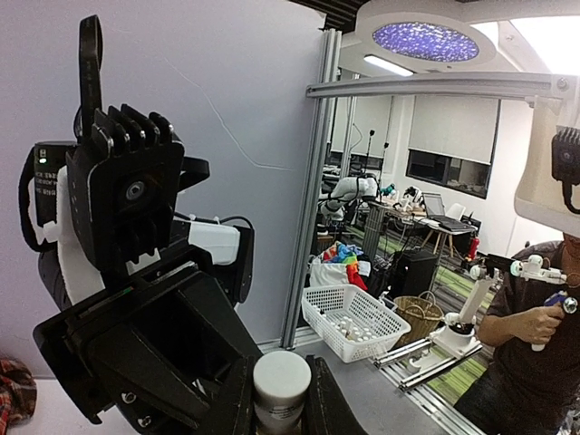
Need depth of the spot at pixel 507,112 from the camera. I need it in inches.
142.3 inches
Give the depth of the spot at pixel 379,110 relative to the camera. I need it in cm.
514.1 centimetres
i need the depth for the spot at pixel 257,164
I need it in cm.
69.1 centimetres
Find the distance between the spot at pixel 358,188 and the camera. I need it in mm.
2002 millimetres
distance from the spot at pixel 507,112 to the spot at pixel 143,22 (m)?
4.925 metres
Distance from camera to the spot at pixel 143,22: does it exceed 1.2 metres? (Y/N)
N
